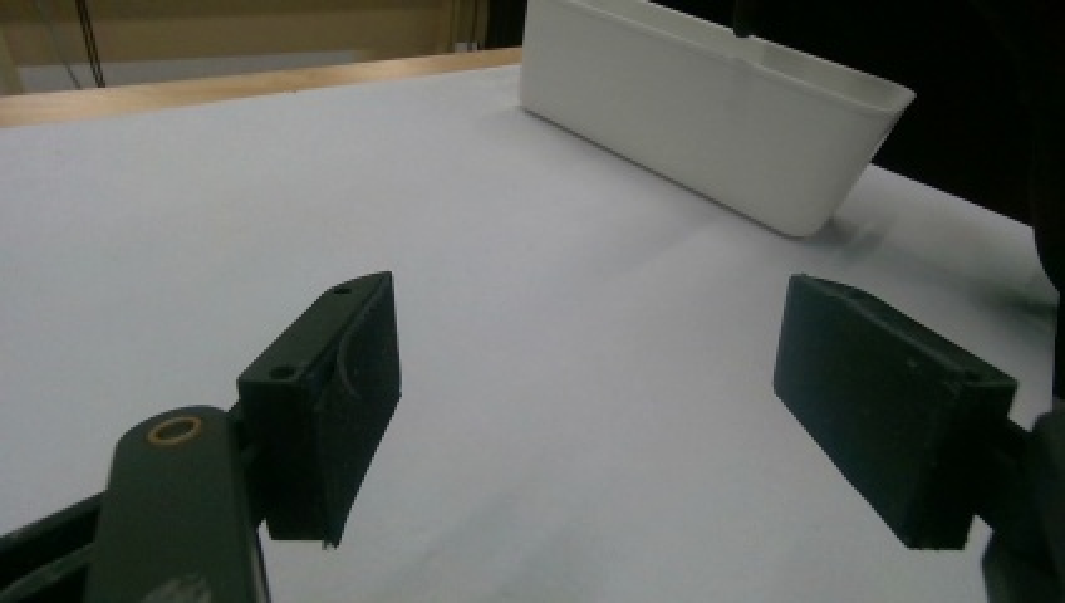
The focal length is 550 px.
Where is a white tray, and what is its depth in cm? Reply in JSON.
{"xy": [752, 119], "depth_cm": 34.4}
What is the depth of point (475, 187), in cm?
34.6
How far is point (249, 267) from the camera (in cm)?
24.9
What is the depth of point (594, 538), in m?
0.176
